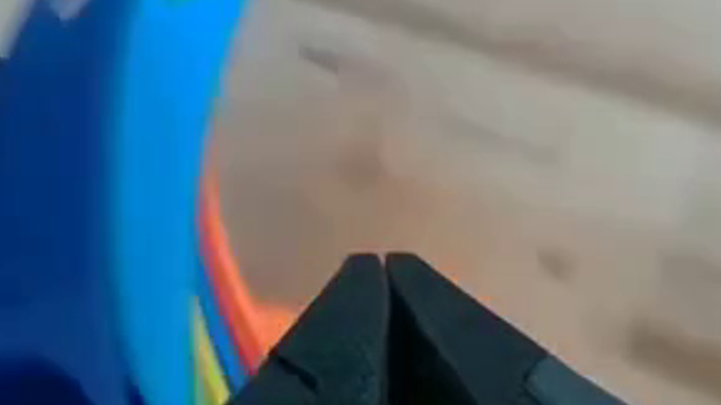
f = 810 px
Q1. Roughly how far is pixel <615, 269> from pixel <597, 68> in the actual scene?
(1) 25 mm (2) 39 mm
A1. 2

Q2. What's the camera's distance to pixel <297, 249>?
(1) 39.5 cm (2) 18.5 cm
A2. 2

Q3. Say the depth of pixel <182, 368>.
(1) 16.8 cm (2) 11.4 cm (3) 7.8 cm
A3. 2

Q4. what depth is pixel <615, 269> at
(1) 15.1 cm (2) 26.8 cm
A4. 1

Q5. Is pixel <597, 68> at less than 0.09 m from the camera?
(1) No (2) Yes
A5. 1

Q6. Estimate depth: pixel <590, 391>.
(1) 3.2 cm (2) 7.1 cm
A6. 2

